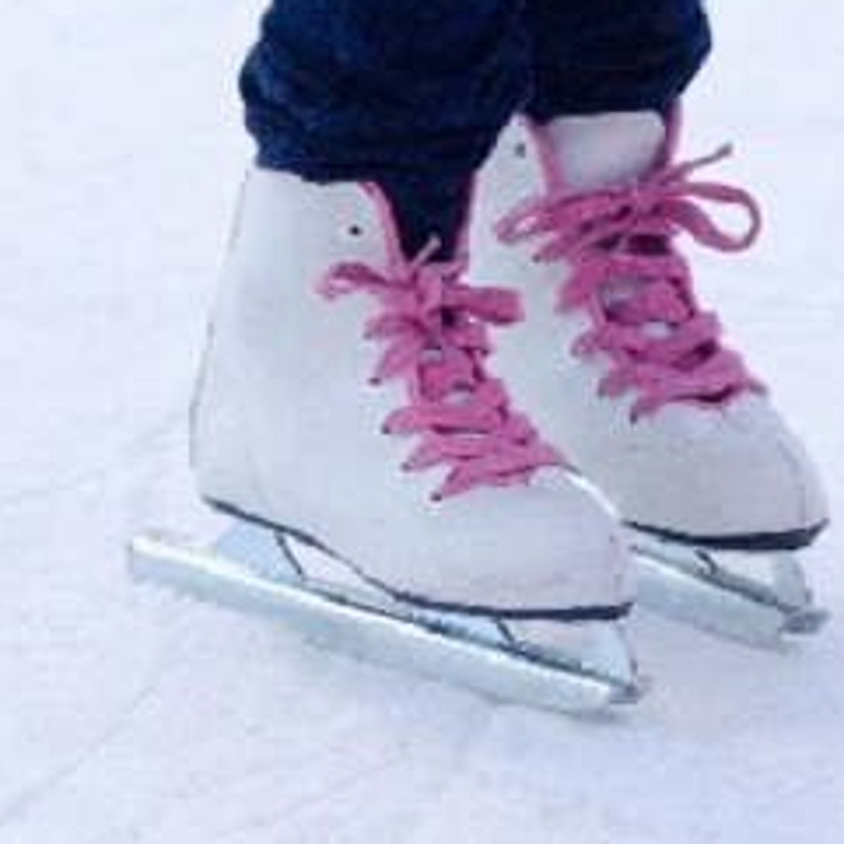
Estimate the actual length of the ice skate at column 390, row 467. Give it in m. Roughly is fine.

0.2 m

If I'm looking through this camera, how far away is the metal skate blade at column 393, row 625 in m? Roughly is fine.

2.3 m

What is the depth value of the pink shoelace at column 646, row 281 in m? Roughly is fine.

2.3 m

